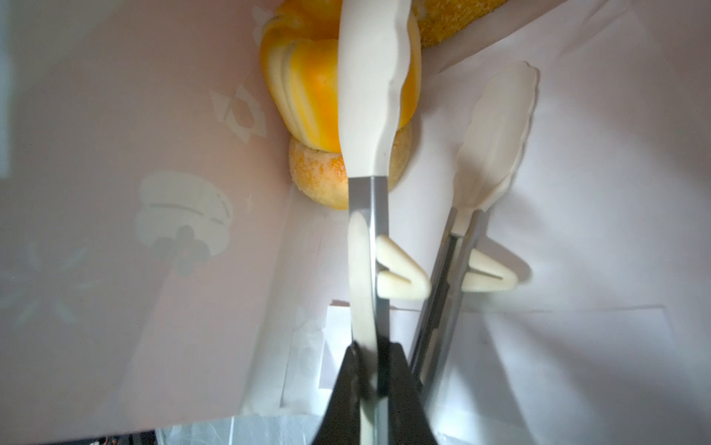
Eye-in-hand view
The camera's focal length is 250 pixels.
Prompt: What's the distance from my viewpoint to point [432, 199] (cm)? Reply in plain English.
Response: The range from the camera to point [432, 199] is 15.8cm.

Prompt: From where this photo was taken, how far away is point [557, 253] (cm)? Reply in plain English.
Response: The estimated depth of point [557, 253] from the camera is 12.3cm.

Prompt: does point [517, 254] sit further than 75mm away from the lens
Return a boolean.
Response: True

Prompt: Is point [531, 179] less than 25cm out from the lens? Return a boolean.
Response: True

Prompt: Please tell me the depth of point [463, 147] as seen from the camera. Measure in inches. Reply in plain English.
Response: From the lens, point [463, 147] is about 5.7in away.

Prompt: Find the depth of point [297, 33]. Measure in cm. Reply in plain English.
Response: Point [297, 33] sits 14.7cm from the camera.

